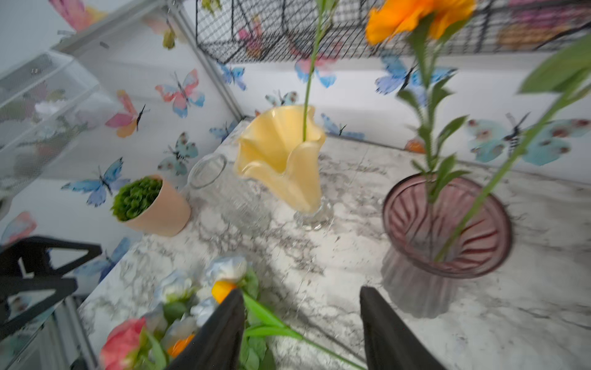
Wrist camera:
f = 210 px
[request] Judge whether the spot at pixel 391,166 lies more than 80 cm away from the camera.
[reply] No
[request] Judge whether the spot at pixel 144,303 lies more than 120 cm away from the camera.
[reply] No
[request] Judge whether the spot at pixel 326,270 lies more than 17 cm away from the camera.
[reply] Yes
